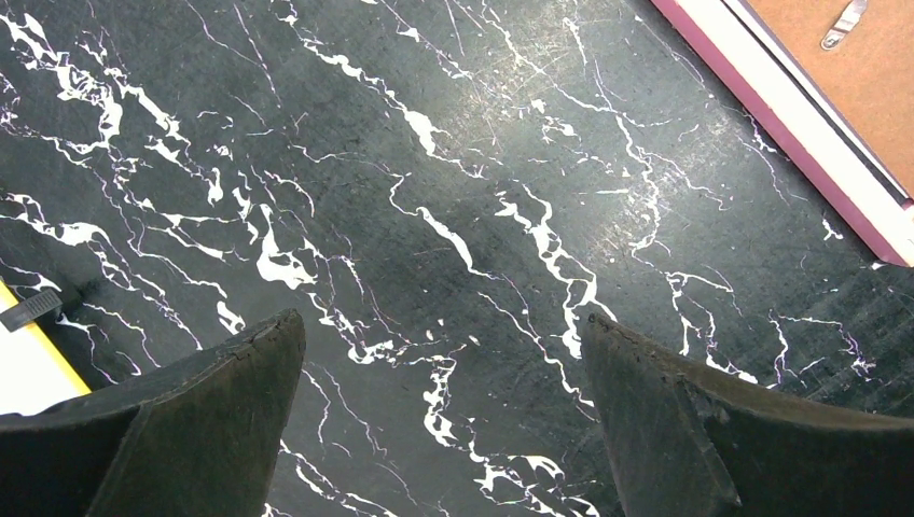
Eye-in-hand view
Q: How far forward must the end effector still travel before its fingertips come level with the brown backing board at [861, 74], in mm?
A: 152 mm
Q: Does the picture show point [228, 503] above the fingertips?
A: No
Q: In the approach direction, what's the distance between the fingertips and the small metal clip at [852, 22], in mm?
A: 171 mm
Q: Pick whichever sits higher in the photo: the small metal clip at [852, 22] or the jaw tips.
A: The small metal clip at [852, 22]
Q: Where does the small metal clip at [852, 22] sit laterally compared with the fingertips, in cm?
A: Right 21.5 cm
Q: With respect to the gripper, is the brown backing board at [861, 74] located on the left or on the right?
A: Right
